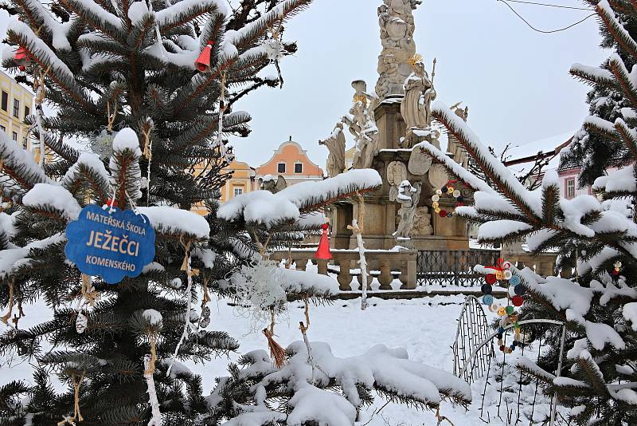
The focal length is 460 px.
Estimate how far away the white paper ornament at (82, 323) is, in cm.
150.4
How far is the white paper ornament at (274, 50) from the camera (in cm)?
194.3
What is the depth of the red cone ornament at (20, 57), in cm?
158.9
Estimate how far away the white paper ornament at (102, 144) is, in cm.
183.9
